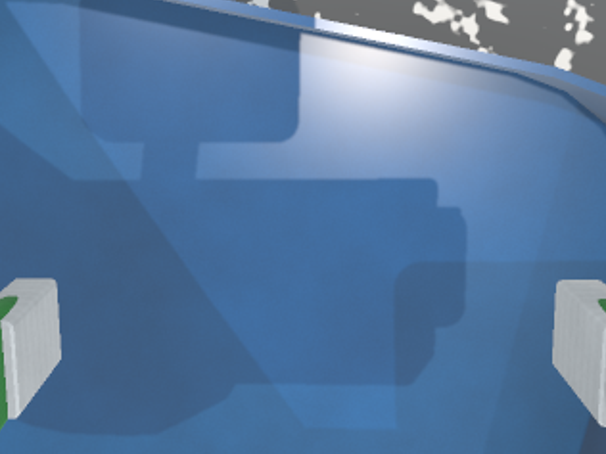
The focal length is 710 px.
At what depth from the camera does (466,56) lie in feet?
0.631

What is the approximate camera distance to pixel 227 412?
254 mm

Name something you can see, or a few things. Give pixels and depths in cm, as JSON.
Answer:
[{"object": "tray", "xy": [233, 292], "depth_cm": 24.3}]

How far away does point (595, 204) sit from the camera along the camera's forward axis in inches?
9.31

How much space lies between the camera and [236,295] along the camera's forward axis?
244mm

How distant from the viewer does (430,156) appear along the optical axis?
0.232m

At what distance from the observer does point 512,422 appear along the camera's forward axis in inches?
10.04

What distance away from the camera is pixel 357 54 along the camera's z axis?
0.735 ft

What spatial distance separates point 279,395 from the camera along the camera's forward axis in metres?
0.253
